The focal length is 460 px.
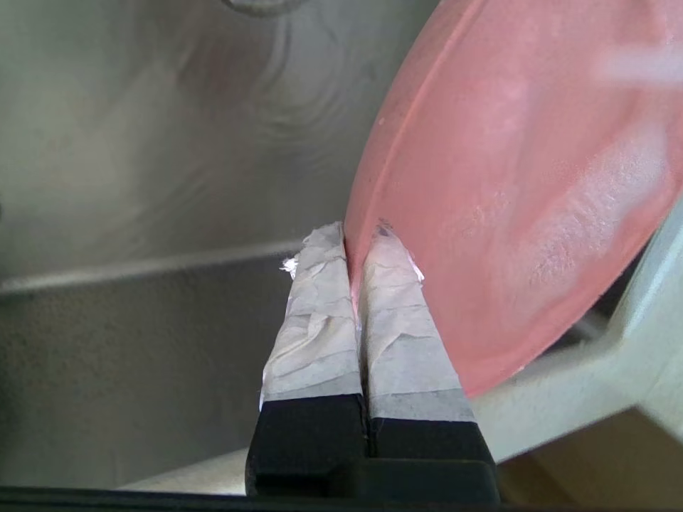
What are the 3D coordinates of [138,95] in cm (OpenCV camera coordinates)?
(-15.0, -11.9, 33.0)

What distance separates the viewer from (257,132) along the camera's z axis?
0.39 meters

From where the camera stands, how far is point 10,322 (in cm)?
33.1

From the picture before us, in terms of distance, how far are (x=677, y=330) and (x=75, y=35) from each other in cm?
55.1

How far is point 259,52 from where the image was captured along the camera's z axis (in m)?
0.36

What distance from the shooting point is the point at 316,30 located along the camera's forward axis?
14.68 inches

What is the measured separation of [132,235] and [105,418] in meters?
0.15

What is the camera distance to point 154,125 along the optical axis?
0.35 m

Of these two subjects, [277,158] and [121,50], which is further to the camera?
[277,158]

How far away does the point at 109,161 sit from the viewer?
1.121 ft

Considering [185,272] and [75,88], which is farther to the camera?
[185,272]

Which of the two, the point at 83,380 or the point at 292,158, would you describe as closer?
the point at 83,380

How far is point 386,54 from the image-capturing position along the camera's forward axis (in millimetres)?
411

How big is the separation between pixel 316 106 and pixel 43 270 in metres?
0.27

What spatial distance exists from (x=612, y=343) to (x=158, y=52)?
42.8cm

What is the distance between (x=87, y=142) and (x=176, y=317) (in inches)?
5.93

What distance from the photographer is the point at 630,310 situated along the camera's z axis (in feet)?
1.30

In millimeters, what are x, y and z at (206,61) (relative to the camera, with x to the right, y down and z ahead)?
(-102, -147, 343)

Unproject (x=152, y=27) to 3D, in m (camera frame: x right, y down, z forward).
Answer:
(-0.133, -0.161, 0.315)

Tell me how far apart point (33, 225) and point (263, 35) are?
23.1 centimetres

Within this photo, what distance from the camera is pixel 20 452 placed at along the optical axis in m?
0.26
